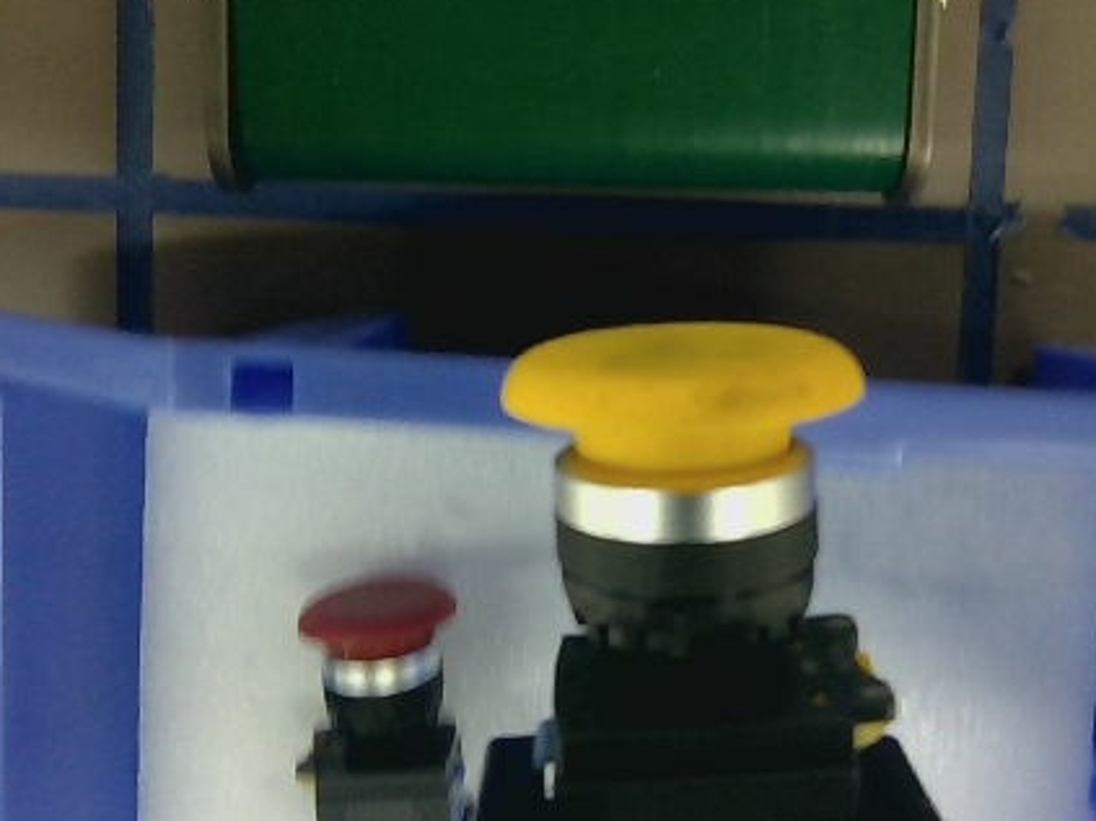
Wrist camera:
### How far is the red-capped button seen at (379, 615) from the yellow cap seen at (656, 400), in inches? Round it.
7

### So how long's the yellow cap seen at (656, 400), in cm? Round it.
4

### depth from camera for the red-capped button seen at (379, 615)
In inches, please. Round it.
11

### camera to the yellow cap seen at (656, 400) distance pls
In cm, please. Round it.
14

